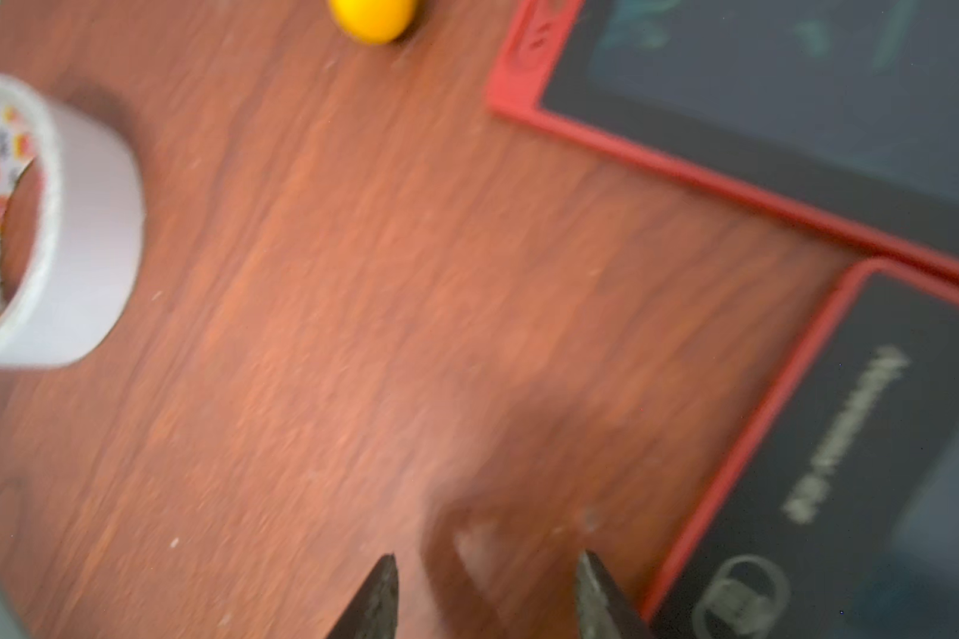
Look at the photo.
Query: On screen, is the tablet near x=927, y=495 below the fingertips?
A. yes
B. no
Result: B. no
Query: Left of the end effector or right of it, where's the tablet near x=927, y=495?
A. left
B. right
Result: B. right
